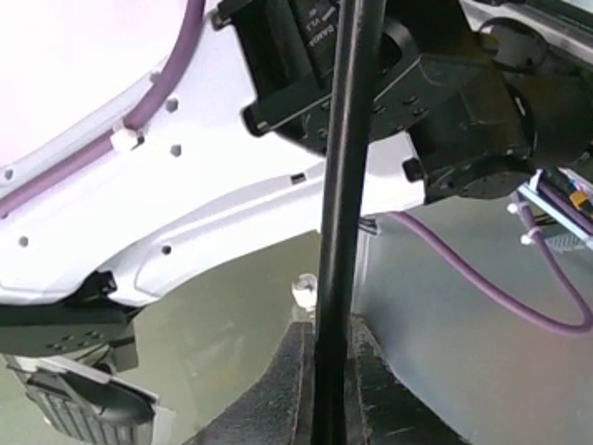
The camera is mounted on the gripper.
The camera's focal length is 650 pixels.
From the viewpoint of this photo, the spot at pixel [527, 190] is 52 centimetres away.
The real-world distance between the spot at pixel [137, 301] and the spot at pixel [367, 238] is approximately 45 centimetres.
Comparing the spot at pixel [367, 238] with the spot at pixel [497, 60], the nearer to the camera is the spot at pixel [497, 60].
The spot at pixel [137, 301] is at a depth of 39 centimetres.
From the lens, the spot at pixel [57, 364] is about 65 centimetres away.
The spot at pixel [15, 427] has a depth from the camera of 84 centimetres.
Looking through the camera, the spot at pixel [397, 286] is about 76 centimetres away.
